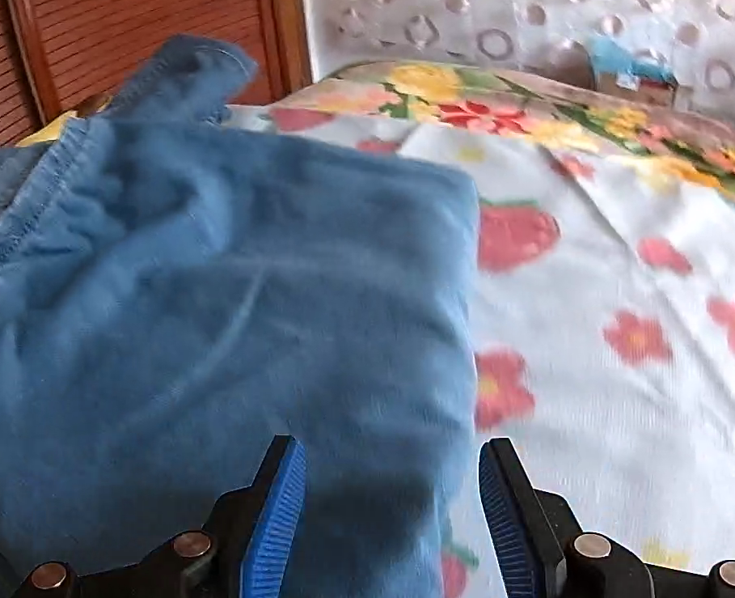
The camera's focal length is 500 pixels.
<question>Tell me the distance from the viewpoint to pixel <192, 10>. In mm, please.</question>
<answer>950 millimeters</answer>
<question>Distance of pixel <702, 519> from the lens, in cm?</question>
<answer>14.0 centimeters</answer>
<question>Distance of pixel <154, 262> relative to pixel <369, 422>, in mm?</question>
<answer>123 millimeters</answer>
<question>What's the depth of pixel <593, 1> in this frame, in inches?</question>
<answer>58.7 inches</answer>
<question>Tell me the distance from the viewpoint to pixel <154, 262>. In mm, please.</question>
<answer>206 millimeters</answer>
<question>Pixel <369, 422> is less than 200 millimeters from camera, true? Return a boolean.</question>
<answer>true</answer>
